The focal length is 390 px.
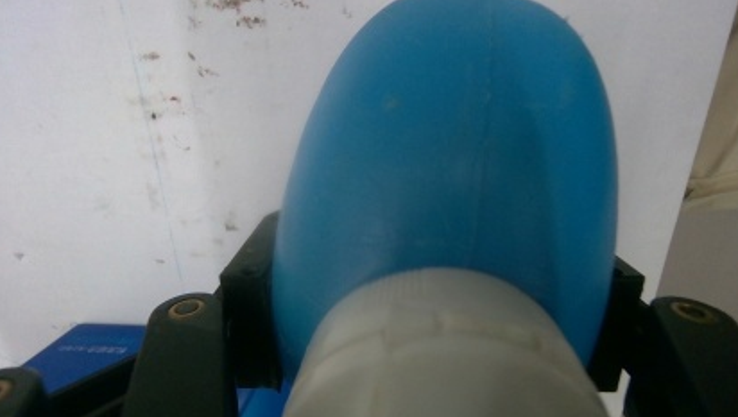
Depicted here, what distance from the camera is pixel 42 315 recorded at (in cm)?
27.7

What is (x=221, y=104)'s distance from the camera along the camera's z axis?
0.223 metres

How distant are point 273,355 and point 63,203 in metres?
0.245

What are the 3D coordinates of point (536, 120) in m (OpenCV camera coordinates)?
(0.031, -0.016, 0.071)

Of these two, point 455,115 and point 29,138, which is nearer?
point 455,115

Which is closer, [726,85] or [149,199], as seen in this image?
[149,199]

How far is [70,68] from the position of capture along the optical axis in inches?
8.72

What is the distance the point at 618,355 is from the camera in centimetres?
8.3

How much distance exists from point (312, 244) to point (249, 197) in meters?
0.179

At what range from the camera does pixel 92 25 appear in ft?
0.702

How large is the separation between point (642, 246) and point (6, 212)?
390 millimetres

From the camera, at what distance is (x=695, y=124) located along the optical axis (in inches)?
7.53

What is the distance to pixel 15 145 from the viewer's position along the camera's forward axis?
237 millimetres

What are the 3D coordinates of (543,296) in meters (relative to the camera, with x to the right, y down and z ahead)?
(0.032, 0.016, 0.071)

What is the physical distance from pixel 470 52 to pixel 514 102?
1.3 cm

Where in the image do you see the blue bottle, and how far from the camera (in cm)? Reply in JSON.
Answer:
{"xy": [457, 181], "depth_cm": 6.9}

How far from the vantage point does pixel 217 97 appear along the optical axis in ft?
0.730
